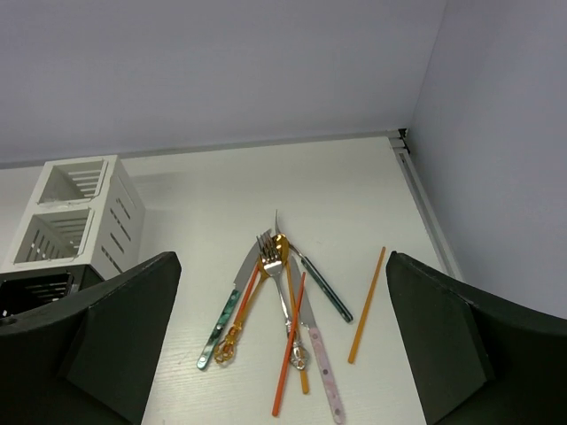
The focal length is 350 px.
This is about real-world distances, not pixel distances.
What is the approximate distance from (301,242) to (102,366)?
47.6 cm

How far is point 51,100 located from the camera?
62.6cm

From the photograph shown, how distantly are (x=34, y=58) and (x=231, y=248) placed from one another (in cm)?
45.0

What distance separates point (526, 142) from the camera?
40.6 centimetres

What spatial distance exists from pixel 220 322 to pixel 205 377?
7.0 centimetres

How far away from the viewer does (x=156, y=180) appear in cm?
65.6

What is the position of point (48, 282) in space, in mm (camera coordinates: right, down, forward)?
(-269, 82, 401)

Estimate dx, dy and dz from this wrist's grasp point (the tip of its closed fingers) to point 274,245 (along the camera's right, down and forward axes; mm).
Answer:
(-9, 32, 383)

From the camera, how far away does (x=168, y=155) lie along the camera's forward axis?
70.2cm

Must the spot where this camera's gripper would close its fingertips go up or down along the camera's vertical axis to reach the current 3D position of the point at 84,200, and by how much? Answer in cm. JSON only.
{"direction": "up", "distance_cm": 3.5}

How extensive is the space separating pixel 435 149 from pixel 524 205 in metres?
0.231

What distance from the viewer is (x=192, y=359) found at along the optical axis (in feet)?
1.489

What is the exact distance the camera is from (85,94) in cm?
62.2

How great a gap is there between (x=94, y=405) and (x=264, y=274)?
439 millimetres

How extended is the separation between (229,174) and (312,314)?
0.308 metres

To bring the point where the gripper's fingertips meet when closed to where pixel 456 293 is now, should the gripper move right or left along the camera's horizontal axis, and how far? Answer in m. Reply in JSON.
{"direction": "right", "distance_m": 0.047}

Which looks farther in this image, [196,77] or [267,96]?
[267,96]

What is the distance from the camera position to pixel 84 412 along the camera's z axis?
8.1cm

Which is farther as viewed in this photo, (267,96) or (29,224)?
(267,96)

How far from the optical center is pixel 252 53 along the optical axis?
1.926ft

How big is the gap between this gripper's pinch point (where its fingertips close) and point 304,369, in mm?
341

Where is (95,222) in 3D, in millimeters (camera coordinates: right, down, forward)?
(-234, 15, 438)

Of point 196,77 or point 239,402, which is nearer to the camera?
point 239,402

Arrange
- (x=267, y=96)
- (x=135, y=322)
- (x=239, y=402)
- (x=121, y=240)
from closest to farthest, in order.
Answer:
(x=135, y=322) → (x=239, y=402) → (x=121, y=240) → (x=267, y=96)

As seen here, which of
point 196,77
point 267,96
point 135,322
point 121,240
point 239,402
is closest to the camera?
point 135,322

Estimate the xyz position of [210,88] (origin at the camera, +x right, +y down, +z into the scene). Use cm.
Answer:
(-12.7, -22.3, 63.2)

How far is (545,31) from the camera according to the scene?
369 millimetres
